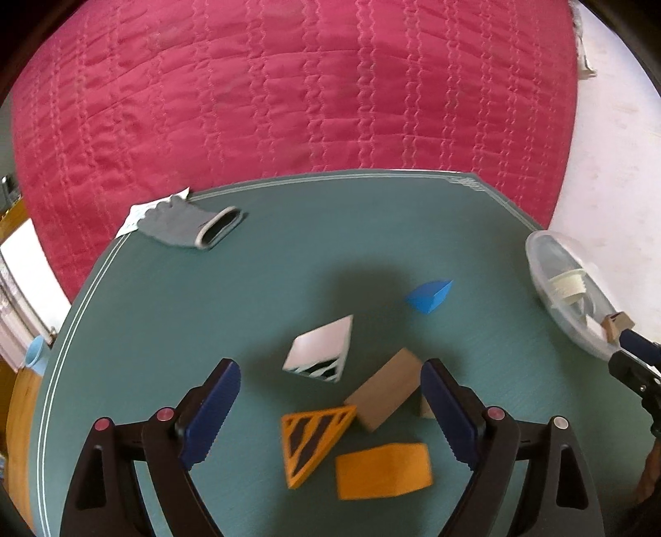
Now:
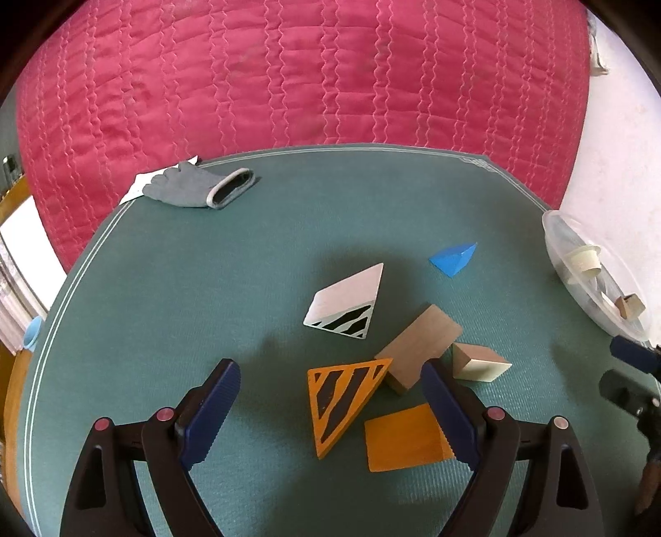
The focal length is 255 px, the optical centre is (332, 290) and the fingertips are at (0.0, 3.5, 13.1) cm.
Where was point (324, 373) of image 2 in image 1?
[295, 419]
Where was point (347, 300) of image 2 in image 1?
[321, 348]
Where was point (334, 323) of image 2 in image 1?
[309, 370]
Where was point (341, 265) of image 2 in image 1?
[320, 308]
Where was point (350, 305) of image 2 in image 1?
[323, 354]
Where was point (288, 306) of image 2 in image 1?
[270, 351]
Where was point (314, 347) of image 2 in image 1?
[290, 392]
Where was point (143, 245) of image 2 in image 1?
[139, 284]
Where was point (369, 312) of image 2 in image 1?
[339, 360]
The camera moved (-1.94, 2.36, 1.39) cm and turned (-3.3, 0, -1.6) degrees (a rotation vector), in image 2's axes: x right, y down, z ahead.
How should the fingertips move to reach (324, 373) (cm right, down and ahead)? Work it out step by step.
Match in image 1: (295, 419)
Lens distortion: too large to triangulate
Depth by eye ≈ 11.4 cm
Right of the camera = (x - centre x) × depth / focal length = (324 - 332) × 11.4 / 255 = -0.4 cm
Down from the camera = (y - centre y) × depth / focal length = (373 - 290) × 11.4 / 255 = 3.7 cm
From the fingertips = (right, down, depth) - fingertips = (-0.4, 3.7, 11.4) - (0.0, 3.5, 13.1) = (-0.4, 0.2, -1.7) cm
Between the fingers? yes
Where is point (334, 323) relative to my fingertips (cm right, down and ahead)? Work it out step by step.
Match in image 1: (309, 370)
Lens distortion: too large to triangulate
Depth by eye ≈ 15.4 cm
Right of the camera = (x - centre x) × depth / focal length = (334 - 332) × 15.4 / 255 = 0.1 cm
Down from the camera = (y - centre y) × depth / focal length = (323 - 290) × 15.4 / 255 = 2.0 cm
From the fingertips = (right, down, depth) - fingertips = (0.1, 2.0, 15.4) - (0.0, 3.5, 13.1) = (0.1, -1.5, 2.3) cm
Between the fingers? no
